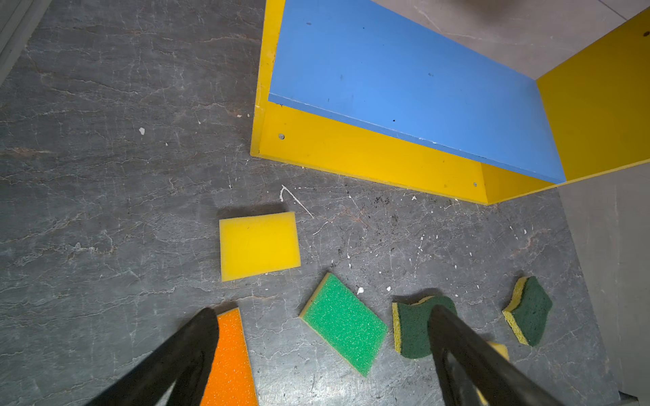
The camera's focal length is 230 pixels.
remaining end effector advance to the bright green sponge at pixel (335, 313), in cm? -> 14.7 centimetres
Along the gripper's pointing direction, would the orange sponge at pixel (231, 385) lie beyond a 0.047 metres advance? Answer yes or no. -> Yes
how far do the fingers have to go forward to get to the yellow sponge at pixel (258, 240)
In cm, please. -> 17.7 centimetres
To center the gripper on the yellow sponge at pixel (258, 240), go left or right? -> Left
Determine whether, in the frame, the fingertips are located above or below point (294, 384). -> Above
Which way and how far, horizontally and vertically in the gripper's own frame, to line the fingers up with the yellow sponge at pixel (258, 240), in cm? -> 8.3 centimetres to the left, 9.5 centimetres down
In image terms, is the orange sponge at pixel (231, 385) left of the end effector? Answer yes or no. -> Yes
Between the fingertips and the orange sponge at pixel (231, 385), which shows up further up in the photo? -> The fingertips
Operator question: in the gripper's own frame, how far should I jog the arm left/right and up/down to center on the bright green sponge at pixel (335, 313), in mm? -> 17 millimetres to the right, 190 millimetres down
